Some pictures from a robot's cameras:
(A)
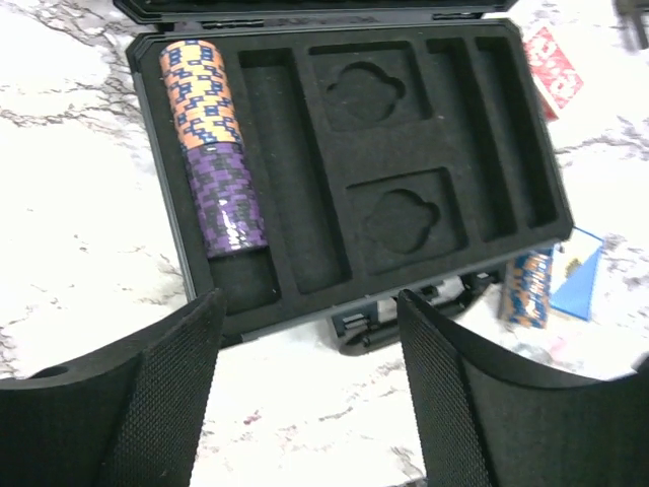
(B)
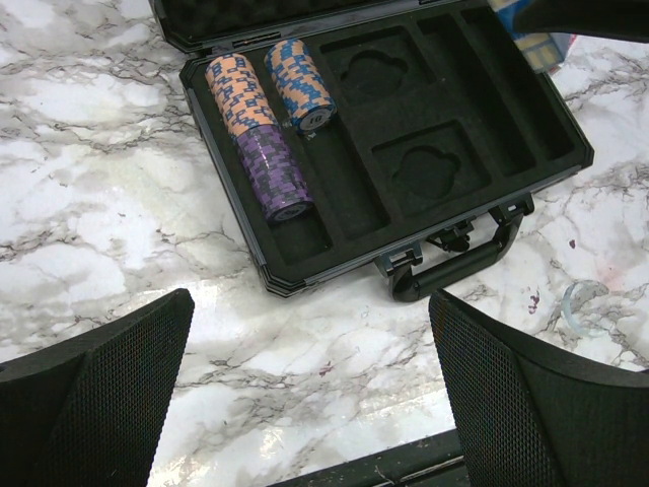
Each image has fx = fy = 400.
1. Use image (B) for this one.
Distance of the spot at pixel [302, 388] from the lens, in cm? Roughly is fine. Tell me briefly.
Depth: 33 centimeters.
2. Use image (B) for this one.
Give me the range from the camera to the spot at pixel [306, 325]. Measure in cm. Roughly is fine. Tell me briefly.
About 35 centimeters from the camera.
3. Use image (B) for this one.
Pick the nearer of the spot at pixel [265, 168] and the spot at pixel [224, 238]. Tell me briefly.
The spot at pixel [265, 168].
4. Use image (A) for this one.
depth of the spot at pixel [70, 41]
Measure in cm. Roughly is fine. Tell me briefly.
Approximately 29 centimeters.
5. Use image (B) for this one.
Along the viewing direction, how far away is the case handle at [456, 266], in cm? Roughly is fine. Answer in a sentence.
The camera is 36 centimeters from the case handle at [456, 266].
